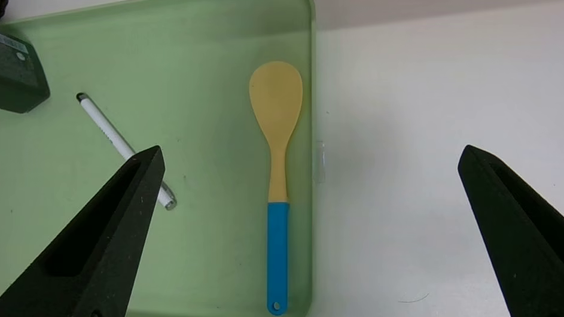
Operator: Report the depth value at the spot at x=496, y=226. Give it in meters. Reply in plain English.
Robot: In this image, the depth of the spot at x=496, y=226 is roughly 0.104m.
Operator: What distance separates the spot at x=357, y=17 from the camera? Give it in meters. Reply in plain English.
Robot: The spot at x=357, y=17 has a depth from the camera of 0.303m.
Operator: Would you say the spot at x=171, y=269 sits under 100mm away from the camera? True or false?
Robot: false
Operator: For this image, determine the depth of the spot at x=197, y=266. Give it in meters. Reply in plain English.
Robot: Measured from the camera, the spot at x=197, y=266 is 0.298m away.
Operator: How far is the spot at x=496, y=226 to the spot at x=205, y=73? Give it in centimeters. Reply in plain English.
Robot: A string stretched from the spot at x=496, y=226 to the spot at x=205, y=73 would measure 26.3cm.
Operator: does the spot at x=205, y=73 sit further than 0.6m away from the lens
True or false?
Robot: false
